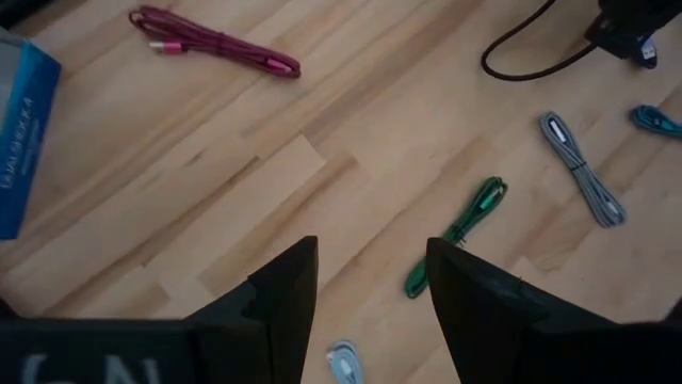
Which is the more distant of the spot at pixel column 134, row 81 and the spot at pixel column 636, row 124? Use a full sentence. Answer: Comparing the spot at pixel column 134, row 81 with the spot at pixel column 636, row 124, the object at greater depth is the spot at pixel column 636, row 124.
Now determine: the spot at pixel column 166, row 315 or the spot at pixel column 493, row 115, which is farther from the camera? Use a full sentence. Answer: Seen from the camera, of the spot at pixel column 166, row 315 and the spot at pixel column 493, row 115 the further one is the spot at pixel column 493, row 115.
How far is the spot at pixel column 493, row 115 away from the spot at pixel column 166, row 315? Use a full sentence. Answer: As the crow flies, the spot at pixel column 493, row 115 to the spot at pixel column 166, row 315 is 16.4 in.
